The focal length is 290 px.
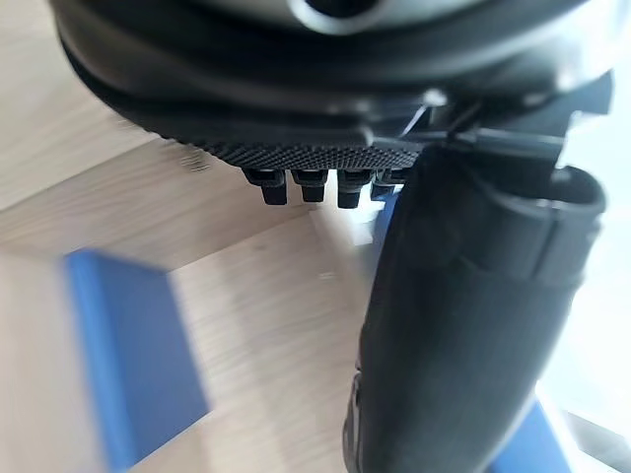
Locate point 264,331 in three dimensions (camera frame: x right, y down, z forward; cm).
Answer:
(-12.7, 16.0, 58.0)

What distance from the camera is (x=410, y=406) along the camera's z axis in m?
0.063

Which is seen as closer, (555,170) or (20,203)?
(555,170)

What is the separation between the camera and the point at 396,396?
64 mm

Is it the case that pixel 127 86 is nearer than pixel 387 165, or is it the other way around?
pixel 127 86

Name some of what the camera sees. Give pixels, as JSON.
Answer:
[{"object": "folder", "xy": [132, 360]}]

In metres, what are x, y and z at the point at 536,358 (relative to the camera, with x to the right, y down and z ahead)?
(0.038, 0.020, 0.053)

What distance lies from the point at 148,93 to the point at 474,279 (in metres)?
0.063

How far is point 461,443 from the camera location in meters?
0.061

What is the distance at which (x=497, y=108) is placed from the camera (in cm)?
4.5

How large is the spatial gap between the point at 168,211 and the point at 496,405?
405 millimetres

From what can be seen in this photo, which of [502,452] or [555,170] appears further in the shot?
[502,452]

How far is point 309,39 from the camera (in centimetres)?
3.9

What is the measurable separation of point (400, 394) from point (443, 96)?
0.058 m

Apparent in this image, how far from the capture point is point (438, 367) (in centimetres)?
5.7

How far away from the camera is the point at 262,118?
1.98 inches

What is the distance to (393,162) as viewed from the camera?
3.16 inches

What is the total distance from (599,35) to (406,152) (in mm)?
37
